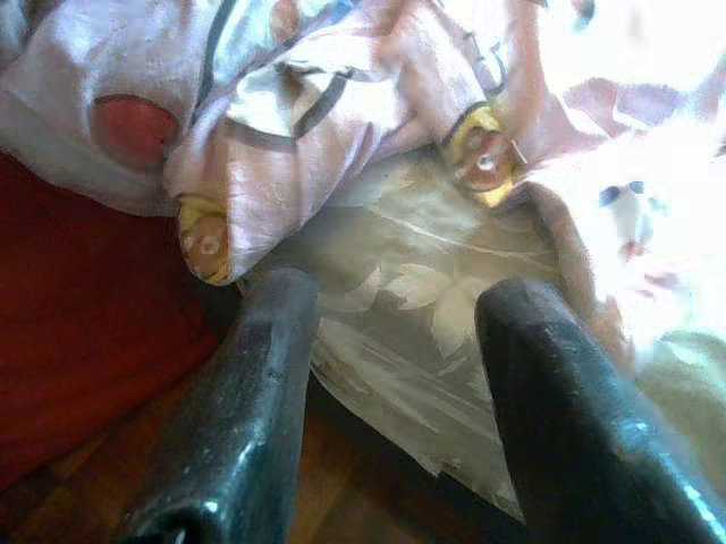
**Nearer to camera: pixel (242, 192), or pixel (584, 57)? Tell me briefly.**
Pixel (242, 192) sits closer.

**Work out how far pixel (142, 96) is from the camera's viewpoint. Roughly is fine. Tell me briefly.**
About 0.32 metres from the camera.

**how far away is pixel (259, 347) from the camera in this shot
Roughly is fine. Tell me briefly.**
About 0.07 metres.

